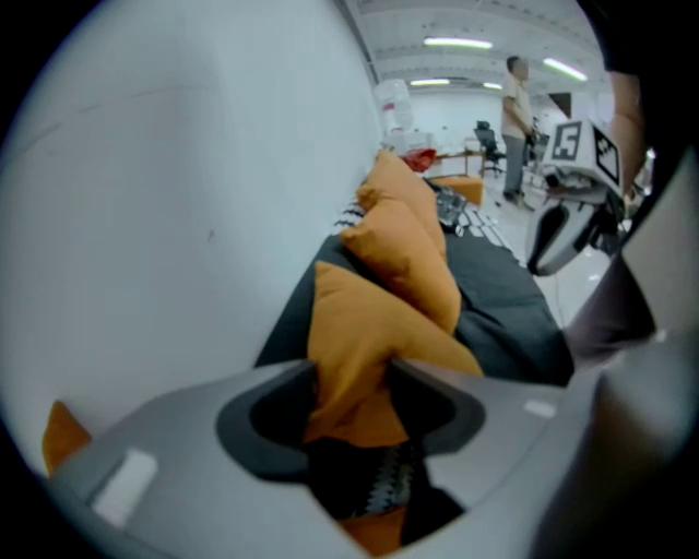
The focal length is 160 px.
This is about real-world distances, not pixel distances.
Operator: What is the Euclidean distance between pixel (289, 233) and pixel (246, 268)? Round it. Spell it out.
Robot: nine centimetres
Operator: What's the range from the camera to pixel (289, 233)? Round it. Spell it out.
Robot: twenty-four centimetres
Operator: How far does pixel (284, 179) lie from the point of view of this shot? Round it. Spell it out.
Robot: twenty-two centimetres
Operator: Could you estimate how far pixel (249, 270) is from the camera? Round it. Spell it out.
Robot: seventeen centimetres
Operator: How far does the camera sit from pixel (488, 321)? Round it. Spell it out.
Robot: thirty-six centimetres
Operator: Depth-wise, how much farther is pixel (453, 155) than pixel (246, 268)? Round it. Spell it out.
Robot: sixty-two centimetres
